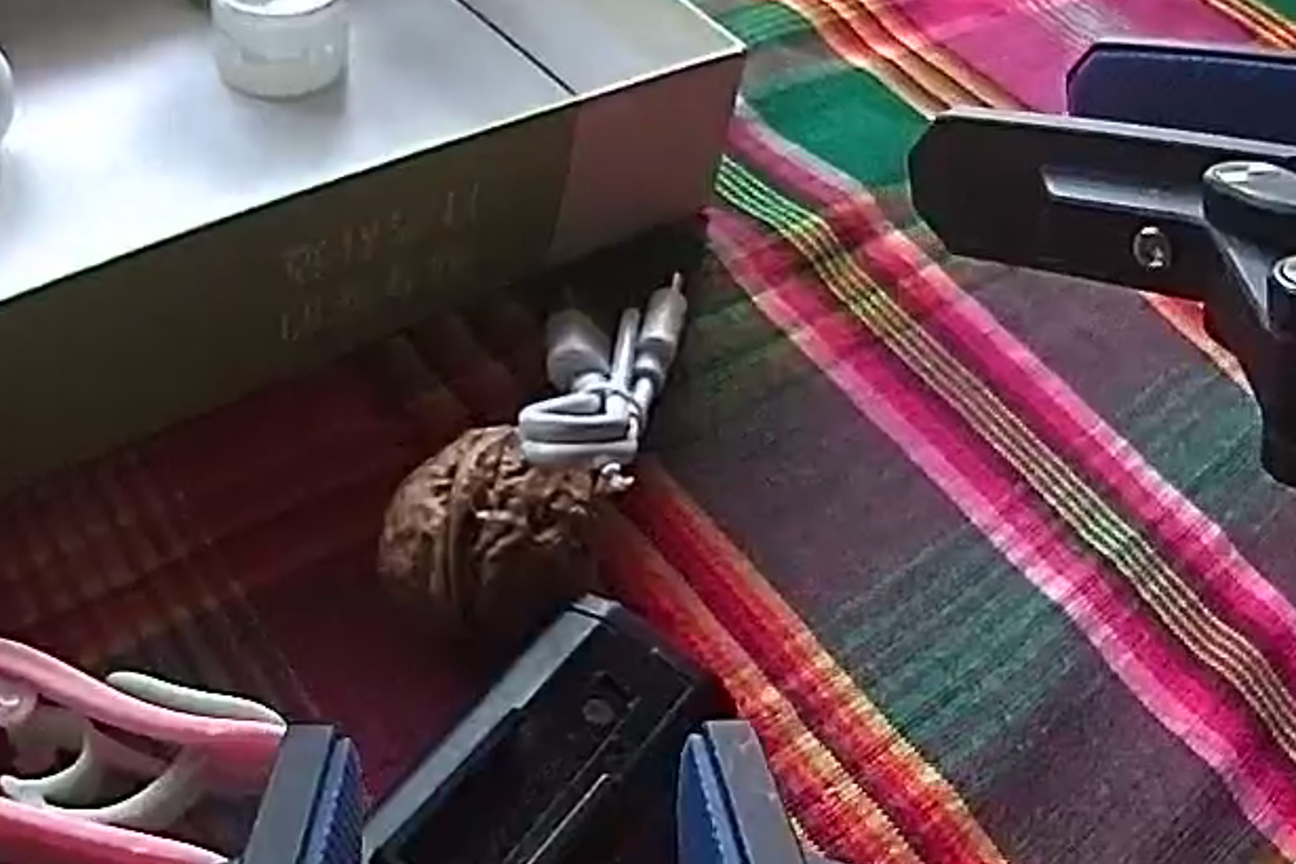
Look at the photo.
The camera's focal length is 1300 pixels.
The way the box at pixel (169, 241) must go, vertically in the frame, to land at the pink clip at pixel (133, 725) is down.
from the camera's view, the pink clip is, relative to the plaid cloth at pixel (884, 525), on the left.
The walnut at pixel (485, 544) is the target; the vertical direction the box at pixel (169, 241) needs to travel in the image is down.
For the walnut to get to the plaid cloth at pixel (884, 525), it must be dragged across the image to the right.
